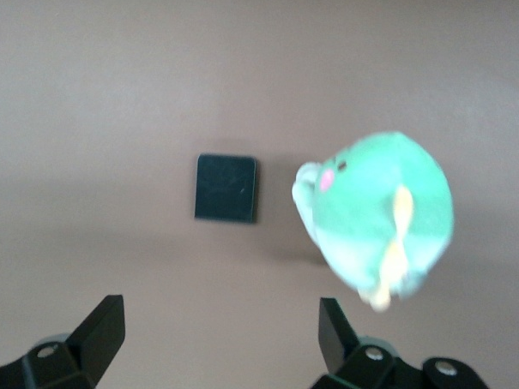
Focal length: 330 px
Question: From the wrist camera's point of view, how high or low is the plush relative to the gripper's aim?
A) up by 3.8 cm B) down by 3.8 cm
Answer: A

Question: Along the approach axis only, how far from the fingertips to the plush?
A) 27.1 cm B) 13.3 cm C) 6.5 cm
Answer: C

Question: side-to-side offset of the plush from fingertips
A) right by 9.9 cm B) left by 9.9 cm
Answer: A

